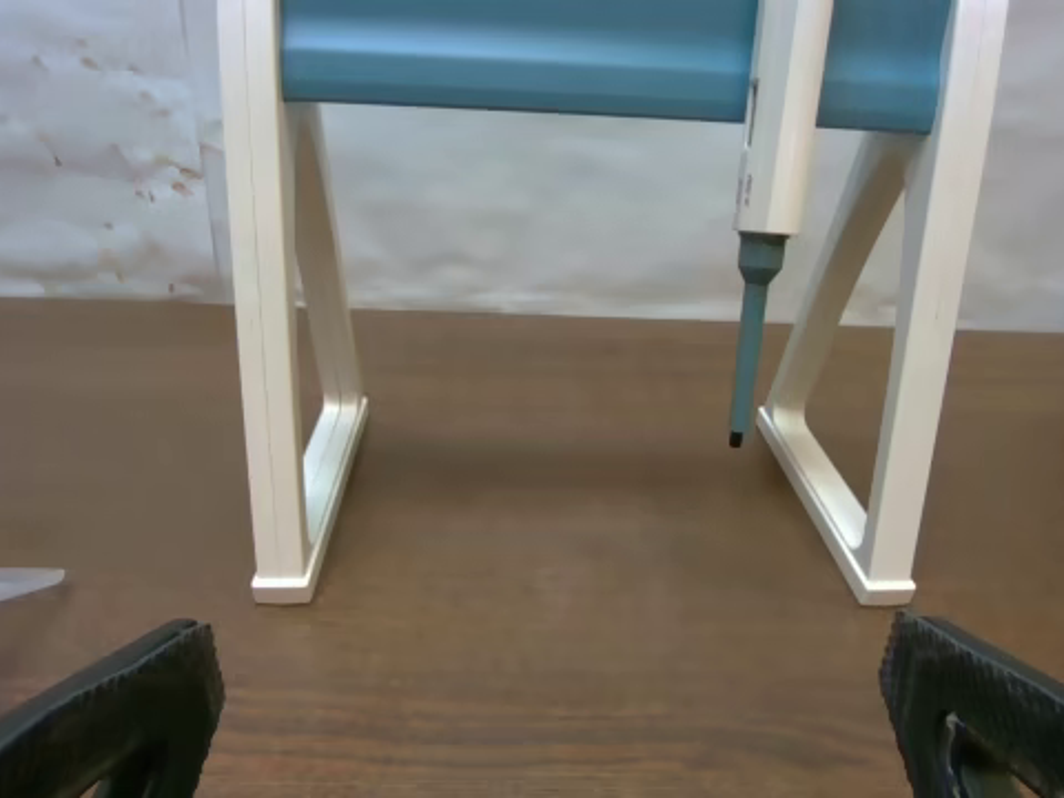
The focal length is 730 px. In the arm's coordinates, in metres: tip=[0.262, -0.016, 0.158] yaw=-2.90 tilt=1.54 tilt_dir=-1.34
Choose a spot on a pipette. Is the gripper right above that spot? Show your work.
Pipette: pixel (774, 134)
Where the gripper would land: below the image
Error right in the image ≈ 0.075 m
Error up in the image ≈ 0.209 m
Image right, in the arm's axes = (cos(yaw), sin(yaw)) = (cos(-2.90), sin(-2.90)) = (-0.971, -0.239)
Image up, in the arm's axes = (-sin(yaw), cos(yaw)) = (0.239, -0.971)
Move = error right · image right + error up · image up = 0.075 · (-0.971, -0.239) + 0.209 · (0.239, -0.971) = (-0.023, -0.221) m
Goal = tip + move = (0.262, -0.016) + (-0.023, -0.221) = (0.239, -0.237) m
Length of the move = √((-0.023)² + (-0.221)²) = 0.222 m
Lined up (within 0.02 m)? 0.222 ≥ 0.02, so no
